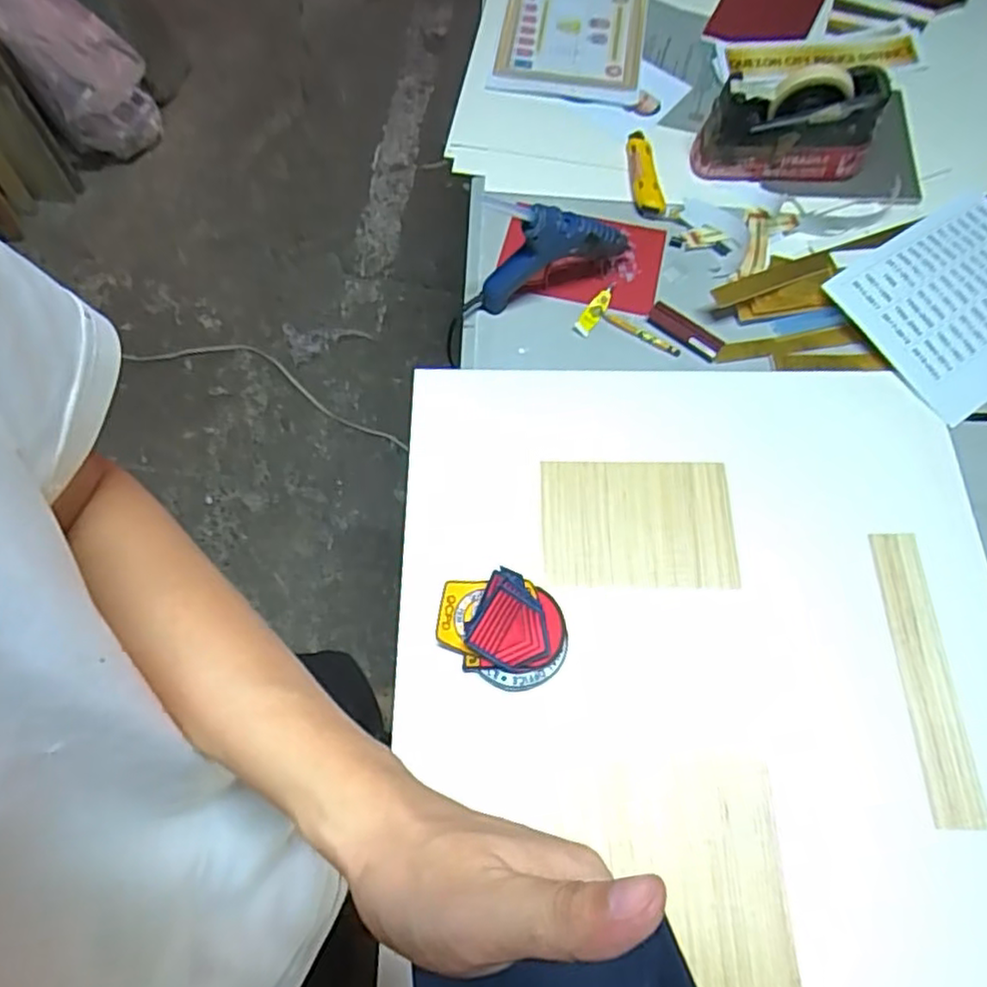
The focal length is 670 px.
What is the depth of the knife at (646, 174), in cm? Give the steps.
Edges: (632, 132), (654, 218)
Physical size parallel to the image plane ≈ 11.6 cm
Size in pixels = sqrt((654 - 632)^2 + (218 - 132)^2) = 89 px
Distance from the camera = focal length * physical size / size in pixels = 670 * 11.6 / 89 = 87.3 cm
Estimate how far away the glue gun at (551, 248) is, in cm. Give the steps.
Edges: (460, 313), (631, 253)
Physical size parallel to the image plane ≈ 20.4 cm
Size in pixels = sqrt((631 - 460)^2 + (313 - 253)^2) = 181 px
Distance from the camera = focal length * physical size / size in pixels = 670 * 20.4 / 181 = 75.5 cm
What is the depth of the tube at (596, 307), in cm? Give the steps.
Edges: (613, 284), (577, 333)
Physical size parallel to the image plane ≈ 7.2 cm
Size in pixels = sqrt((613 - 577)^2 + (333 - 284)^2) = 61 px
Distance from the camera = focal length * physical size / size in pixels = 670 * 7.2 / 61 = 79.1 cm
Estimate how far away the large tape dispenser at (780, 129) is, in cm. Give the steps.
Edges: (703, 123), (878, 123)
Physical size parallel to the image plane ≈ 21.8 cm
Size in pixels = 878 - 703 = 175 px
Distance from the camera = focal length * physical size / size in pixels = 670 * 21.8 / 175 = 83.5 cm
